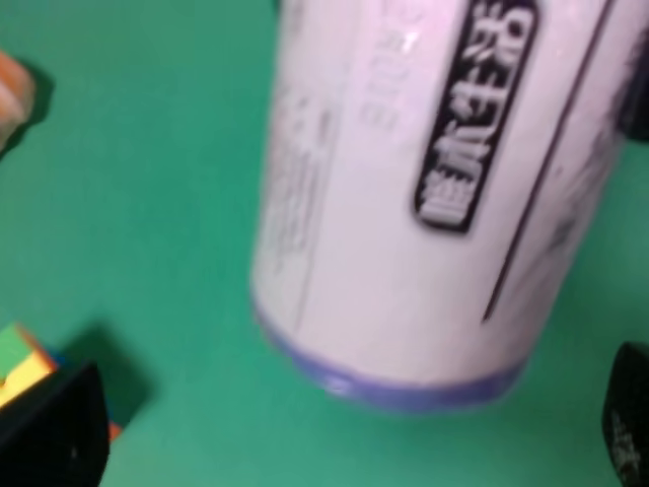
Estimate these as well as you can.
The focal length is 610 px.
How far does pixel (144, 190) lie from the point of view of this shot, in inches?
14.1 in.
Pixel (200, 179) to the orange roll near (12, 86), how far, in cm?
11.4 cm.
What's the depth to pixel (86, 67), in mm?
393 mm.
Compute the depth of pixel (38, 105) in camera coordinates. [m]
0.378 m.
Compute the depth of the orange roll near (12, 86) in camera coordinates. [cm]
34.8 cm.
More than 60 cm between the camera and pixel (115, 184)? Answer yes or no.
No.
